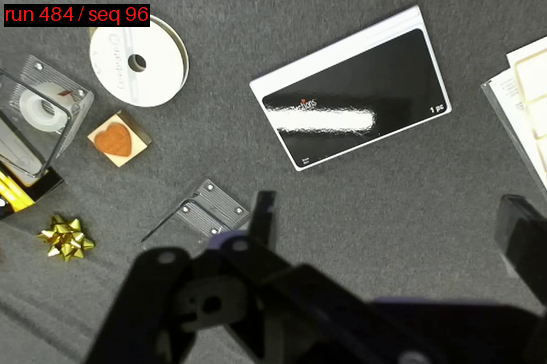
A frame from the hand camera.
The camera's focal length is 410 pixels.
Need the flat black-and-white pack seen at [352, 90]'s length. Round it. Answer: 20cm
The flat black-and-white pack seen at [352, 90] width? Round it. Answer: 13cm
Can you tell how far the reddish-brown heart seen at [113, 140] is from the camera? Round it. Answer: 49cm
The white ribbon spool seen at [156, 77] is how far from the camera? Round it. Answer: 45cm
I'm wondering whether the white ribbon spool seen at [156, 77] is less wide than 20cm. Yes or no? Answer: yes
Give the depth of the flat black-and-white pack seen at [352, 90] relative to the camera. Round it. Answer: 47cm
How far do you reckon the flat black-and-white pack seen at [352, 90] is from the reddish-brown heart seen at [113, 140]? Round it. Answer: 29cm
